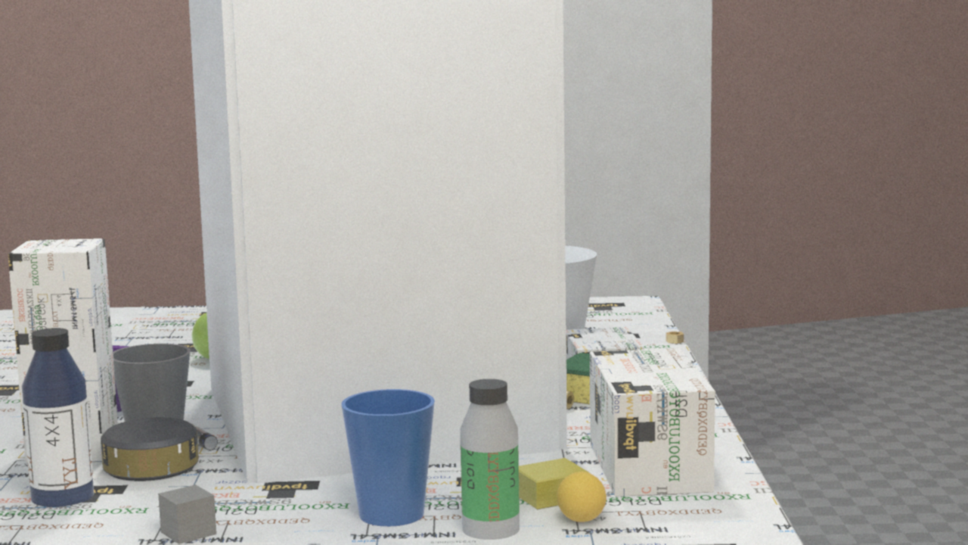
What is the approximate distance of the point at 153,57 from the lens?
4.194m

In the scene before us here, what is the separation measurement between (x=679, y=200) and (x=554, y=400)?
2061 millimetres

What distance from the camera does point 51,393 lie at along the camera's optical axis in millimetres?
1261

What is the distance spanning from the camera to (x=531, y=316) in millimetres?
1368

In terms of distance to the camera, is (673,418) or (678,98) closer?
(673,418)

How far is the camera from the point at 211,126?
1.409 meters

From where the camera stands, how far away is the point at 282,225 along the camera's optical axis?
1291 millimetres

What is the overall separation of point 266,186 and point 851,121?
3.848m

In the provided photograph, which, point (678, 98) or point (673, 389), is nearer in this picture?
point (673, 389)

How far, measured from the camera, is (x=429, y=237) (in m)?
1.329

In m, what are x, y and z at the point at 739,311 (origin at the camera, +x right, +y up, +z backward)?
(0.815, -0.124, -4.871)

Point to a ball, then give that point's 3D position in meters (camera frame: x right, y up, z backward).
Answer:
(581, 496), at (0.077, -0.177, -1.203)

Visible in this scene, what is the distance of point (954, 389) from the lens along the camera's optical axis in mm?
4166

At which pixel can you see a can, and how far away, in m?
(149, 449), 1.331 m

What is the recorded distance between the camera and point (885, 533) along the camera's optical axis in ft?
10.334

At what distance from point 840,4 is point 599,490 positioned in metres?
3.840

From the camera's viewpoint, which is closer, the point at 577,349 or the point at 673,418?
the point at 673,418

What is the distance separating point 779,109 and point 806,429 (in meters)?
1.306

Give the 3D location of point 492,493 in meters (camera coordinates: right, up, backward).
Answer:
(0.007, -0.171, -1.182)
